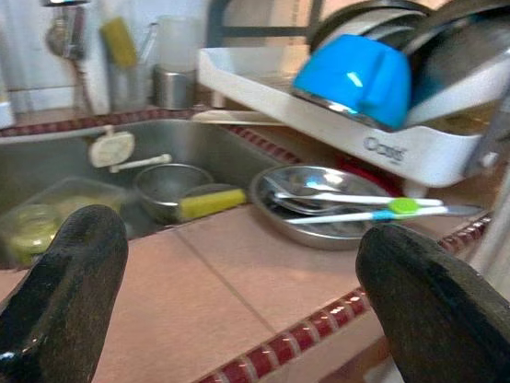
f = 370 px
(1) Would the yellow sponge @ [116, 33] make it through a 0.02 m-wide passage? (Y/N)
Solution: N.
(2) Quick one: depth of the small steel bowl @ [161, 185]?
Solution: 65.7 cm.
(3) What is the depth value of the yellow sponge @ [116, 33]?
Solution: 55.5 cm.
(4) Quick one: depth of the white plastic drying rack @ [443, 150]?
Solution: 35.2 cm.
